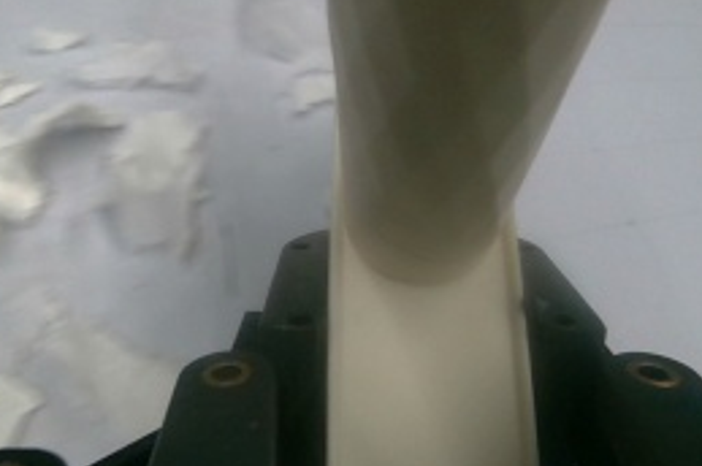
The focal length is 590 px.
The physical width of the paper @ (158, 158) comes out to 22 millimetres.
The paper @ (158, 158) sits 161 millimetres from the camera.
